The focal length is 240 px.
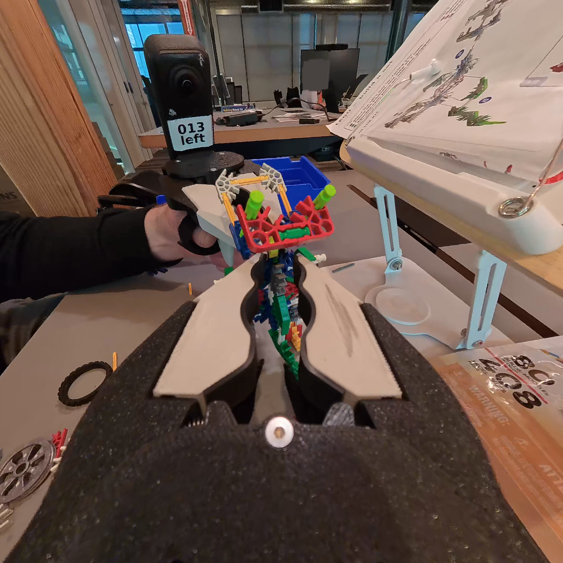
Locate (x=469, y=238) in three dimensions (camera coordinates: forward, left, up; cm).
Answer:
(14.2, -11.3, 2.6)

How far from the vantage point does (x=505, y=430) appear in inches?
7.02

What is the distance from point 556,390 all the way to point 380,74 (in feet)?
1.33

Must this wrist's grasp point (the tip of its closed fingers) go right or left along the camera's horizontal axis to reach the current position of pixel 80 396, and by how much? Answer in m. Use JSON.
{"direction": "left", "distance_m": 0.195}

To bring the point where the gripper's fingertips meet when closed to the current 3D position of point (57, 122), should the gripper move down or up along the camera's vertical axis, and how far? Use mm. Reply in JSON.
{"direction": "up", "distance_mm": 361}

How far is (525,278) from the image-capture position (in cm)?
33.8

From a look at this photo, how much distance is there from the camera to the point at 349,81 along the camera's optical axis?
15.986 ft

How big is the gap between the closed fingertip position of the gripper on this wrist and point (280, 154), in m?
0.77

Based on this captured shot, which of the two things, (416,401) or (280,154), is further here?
(280,154)

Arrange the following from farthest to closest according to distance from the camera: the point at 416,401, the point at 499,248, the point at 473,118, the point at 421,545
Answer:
the point at 473,118 > the point at 499,248 > the point at 416,401 > the point at 421,545

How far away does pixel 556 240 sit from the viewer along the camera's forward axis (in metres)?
0.10

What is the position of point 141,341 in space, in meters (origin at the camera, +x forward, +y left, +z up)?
(0.277, 0.164, -0.071)

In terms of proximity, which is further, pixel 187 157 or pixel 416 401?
pixel 187 157

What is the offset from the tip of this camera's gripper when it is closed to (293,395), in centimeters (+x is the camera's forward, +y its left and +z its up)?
(6.9, -1.1, -12.1)

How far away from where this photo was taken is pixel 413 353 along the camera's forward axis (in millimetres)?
75

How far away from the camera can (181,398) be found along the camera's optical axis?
0.06 meters

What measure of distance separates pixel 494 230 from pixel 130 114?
555.7 cm

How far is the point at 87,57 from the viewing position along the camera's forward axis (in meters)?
3.17

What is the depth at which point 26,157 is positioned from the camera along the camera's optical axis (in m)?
0.58

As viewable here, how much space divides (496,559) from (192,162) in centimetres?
26.8

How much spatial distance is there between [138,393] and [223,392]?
0.02m

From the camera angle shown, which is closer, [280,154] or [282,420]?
[282,420]

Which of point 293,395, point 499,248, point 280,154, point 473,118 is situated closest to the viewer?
point 499,248

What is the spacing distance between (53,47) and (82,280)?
66.5 cm

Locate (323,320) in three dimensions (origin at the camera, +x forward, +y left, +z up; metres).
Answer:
(0.087, -0.015, -0.014)

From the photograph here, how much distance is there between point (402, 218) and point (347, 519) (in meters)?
0.56

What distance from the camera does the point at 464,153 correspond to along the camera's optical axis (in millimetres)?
145
